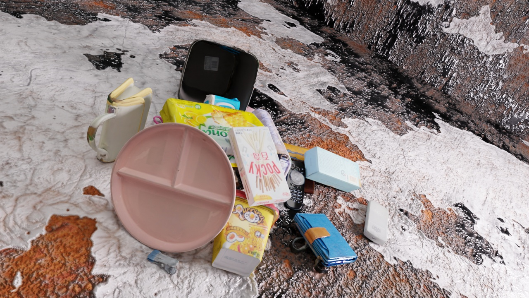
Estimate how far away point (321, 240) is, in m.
0.81
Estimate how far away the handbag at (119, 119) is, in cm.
78.1
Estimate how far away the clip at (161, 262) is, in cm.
65.5
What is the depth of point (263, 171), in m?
0.71
